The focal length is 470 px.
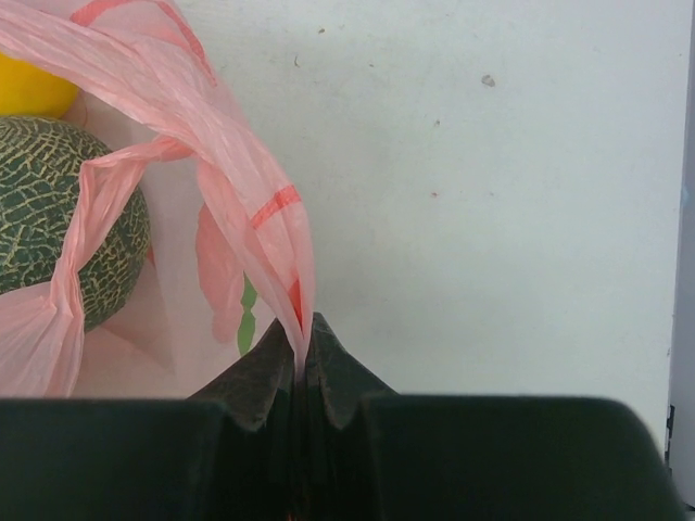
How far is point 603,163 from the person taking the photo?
394 mm

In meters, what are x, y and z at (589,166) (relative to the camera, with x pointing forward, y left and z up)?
(0.391, -0.192, 0.075)

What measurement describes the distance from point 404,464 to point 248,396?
0.052 m

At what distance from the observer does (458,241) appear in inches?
14.29

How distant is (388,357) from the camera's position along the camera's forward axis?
351 mm

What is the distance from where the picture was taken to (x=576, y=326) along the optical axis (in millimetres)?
392

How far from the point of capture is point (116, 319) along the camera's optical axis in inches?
12.08

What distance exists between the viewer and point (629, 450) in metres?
0.032

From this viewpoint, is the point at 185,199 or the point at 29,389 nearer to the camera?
the point at 29,389

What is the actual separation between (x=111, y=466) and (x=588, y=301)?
42.1 cm

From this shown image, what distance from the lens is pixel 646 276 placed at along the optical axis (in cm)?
40.8

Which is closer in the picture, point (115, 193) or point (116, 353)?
point (115, 193)

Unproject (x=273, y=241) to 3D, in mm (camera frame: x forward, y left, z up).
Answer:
(130, 21, 5)

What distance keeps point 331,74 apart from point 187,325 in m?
0.203

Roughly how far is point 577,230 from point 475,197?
0.304 ft

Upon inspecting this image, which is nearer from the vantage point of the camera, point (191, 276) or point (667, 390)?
point (191, 276)

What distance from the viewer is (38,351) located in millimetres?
171

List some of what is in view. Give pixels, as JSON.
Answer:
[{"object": "pink film", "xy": [222, 163]}]
